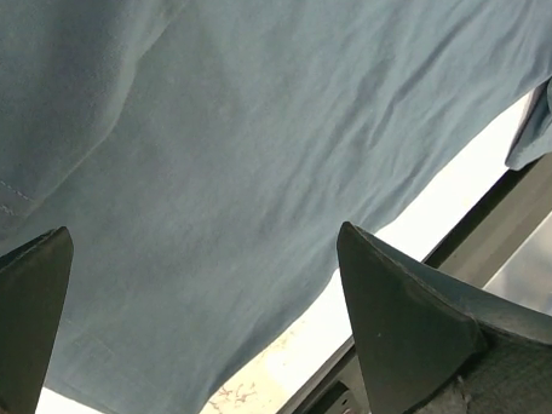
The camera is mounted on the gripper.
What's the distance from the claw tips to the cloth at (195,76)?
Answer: approx. 6.1 centimeters
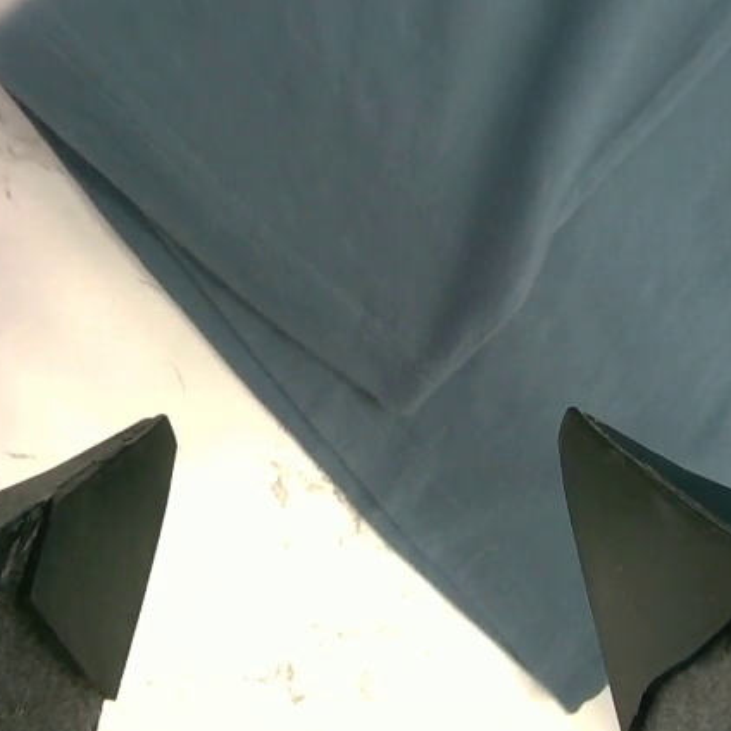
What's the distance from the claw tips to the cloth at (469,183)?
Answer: approx. 9.7 centimeters
